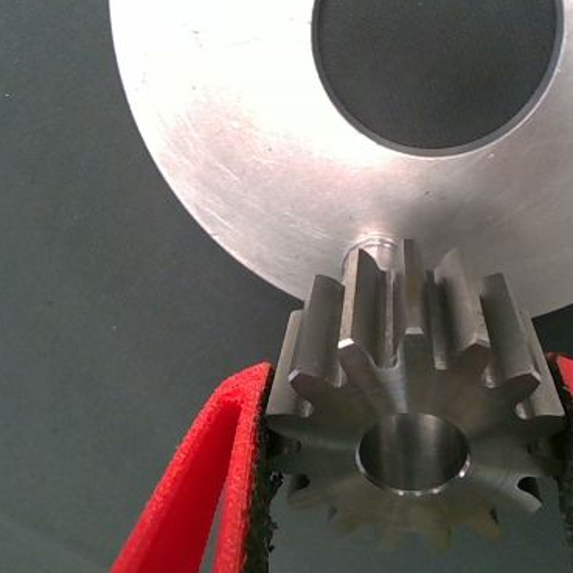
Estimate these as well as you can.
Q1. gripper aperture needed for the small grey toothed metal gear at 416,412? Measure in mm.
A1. 40 mm.

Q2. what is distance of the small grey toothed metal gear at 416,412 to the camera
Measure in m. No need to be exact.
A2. 0.08 m.

